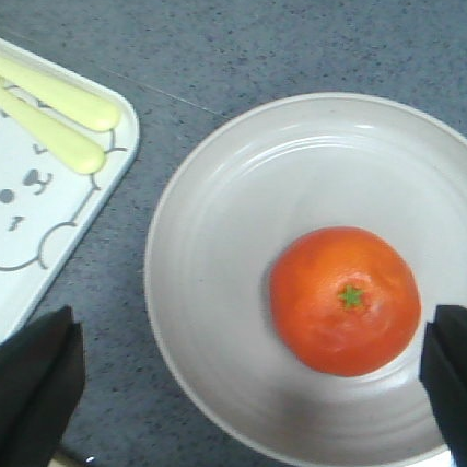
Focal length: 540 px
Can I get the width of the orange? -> approx. 6.9 centimeters
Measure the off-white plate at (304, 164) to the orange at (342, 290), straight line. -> approx. 10.2 centimeters
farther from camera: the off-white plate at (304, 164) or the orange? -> the off-white plate
